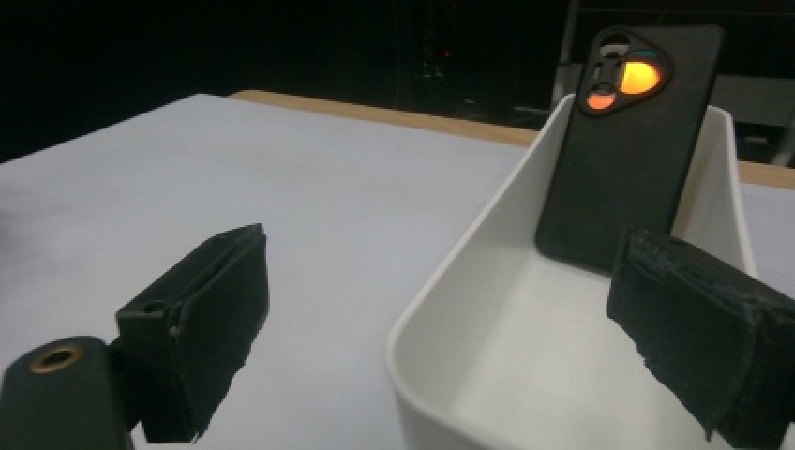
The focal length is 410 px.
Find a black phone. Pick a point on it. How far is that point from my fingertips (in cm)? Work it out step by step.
Where the fingertips would meet: pixel (428, 248), depth ~ 11.2 cm
Black phone: pixel (627, 149), depth ~ 26.5 cm
Forward = object depth - fingertip depth = 26.5 - 11.2 = 15.3 cm
Right of the fingertips ~ 14.2 cm
Down from the fingertips ~ -5.6 cm
Distance = sqrt(forward**2 + right**2 + down**2) = sqrt(15.3**2 + 14.2**2 + (-5.6)**2) = 21.6 cm
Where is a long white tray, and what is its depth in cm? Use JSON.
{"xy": [469, 272], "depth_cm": 17.5}
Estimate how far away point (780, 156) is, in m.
1.35
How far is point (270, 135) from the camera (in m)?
0.50
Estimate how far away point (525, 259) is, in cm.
28.1
